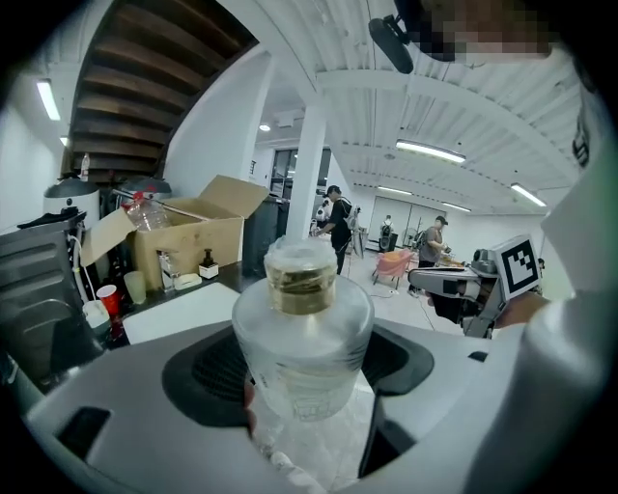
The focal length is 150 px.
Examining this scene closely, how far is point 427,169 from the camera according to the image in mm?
2808

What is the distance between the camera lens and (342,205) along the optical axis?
199.3 cm

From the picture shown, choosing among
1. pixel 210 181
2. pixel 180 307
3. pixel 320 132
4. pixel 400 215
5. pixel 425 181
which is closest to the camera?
pixel 180 307

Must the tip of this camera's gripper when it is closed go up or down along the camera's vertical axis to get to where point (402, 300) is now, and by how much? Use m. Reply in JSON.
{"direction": "down", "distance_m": 0.997}

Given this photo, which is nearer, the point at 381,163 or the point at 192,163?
the point at 192,163

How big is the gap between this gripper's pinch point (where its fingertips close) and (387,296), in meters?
3.029

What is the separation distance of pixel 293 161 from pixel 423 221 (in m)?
5.836

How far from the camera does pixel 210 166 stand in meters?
1.071

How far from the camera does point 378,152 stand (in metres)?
2.764

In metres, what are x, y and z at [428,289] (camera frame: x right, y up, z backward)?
(0.180, -0.065, -0.176)

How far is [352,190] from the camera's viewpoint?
5.176 m

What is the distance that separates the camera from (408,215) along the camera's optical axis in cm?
462.9

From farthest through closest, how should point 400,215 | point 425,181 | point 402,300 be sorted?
point 400,215 → point 425,181 → point 402,300

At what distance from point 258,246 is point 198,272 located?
0.822 metres

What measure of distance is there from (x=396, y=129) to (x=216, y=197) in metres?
2.829

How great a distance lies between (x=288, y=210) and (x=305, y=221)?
0.405 metres

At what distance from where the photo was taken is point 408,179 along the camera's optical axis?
3.982 meters

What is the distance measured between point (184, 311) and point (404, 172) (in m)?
5.167

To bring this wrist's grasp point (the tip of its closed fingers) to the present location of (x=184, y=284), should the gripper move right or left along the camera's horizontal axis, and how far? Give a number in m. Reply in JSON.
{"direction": "left", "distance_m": 0.531}

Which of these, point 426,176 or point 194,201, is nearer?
point 194,201

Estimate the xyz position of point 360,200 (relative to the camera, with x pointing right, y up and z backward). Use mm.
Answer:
(1999, 1737, -5151)

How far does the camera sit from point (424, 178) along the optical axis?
3.386 metres

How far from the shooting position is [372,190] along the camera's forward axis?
4.953m

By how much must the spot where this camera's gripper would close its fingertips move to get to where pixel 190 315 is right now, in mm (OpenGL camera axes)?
(-394, -178, -270)

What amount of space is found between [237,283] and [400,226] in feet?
18.496

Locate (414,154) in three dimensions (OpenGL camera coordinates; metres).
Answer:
(2.300, 1.967, -2.401)

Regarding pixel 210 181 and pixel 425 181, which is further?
pixel 425 181
